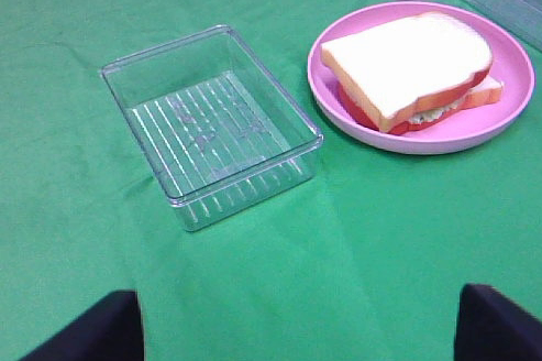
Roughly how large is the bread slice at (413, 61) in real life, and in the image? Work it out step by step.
Real span ≈ 13.8 cm
Edge pixels: (344, 92), (477, 33)
Apparent span = √((477 - 344)² + (92 - 33)²) = 145 px
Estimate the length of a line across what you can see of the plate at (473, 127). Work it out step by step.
Real span ≈ 20.7 cm
Edge pixels: (308, 77), (534, 77)
Apparent span = 534 - 308 = 226 px
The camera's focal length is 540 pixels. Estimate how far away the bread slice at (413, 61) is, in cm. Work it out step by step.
Depth = focal length · real span / apparent span = 540 · 13.8 / 145 = 51.4 cm
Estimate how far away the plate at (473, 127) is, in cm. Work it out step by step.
Depth = focal length · real span / apparent span = 540 · 20.7 / 226 = 49.5 cm
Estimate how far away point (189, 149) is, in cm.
49.7
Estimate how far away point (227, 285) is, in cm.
40.4
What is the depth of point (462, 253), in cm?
41.6
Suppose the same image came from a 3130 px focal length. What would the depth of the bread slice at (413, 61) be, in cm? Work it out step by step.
Depth = focal length · real span / apparent span = 3130 · 13.8 / 145 = 297.9 cm
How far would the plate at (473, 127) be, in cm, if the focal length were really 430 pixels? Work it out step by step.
Depth = focal length · real span / apparent span = 430 · 20.7 / 226 = 39.4 cm
